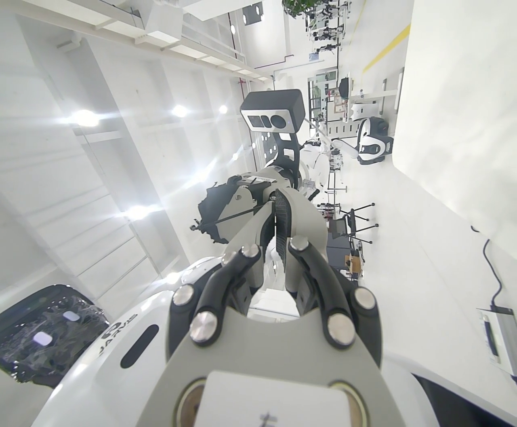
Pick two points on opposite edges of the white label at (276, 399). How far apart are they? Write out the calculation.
Physical size ≈ 3.8 cm
Opposite edges: (202, 399), (347, 399)
Size in pixels = 347 - 202 = 145 px
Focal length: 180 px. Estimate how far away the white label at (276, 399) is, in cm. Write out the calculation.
Depth = focal length × physical size / size in pixels = 180 × 3.8 / 145 = 4.7 cm
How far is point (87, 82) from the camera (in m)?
2.802
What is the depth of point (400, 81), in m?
2.130
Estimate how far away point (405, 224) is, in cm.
202.3
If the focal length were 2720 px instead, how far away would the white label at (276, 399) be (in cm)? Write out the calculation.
Depth = focal length × physical size / size in pixels = 2720 × 3.8 / 145 = 71.3 cm
